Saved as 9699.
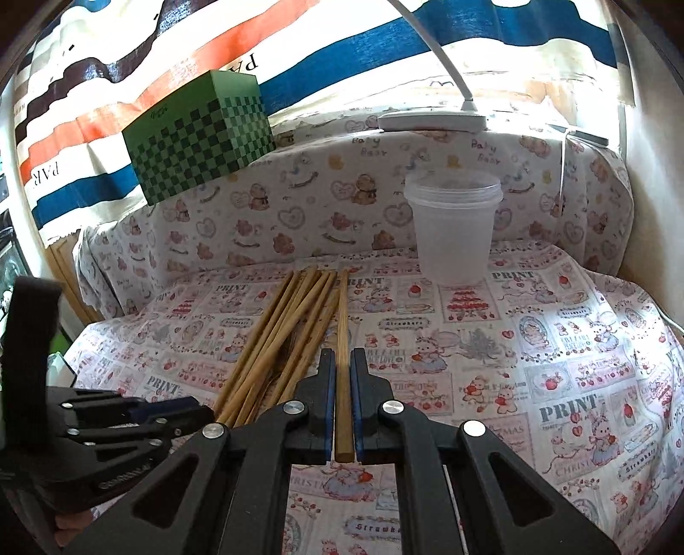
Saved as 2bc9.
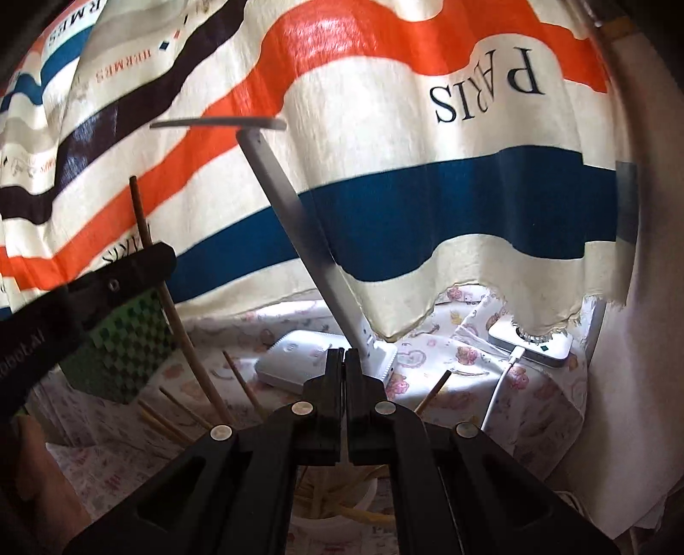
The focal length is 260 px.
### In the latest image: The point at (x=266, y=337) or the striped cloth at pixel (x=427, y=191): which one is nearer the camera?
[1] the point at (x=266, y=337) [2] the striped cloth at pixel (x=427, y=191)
2

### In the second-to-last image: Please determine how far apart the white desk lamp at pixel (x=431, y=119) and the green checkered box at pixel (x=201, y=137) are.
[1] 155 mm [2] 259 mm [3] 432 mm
2

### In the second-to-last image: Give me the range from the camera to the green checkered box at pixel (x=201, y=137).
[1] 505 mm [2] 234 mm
2

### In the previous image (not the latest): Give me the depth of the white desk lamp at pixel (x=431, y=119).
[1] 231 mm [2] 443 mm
1

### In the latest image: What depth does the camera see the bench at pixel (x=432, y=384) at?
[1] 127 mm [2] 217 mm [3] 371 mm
2

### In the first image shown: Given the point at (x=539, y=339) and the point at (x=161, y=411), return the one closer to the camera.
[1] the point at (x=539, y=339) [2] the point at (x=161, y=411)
2

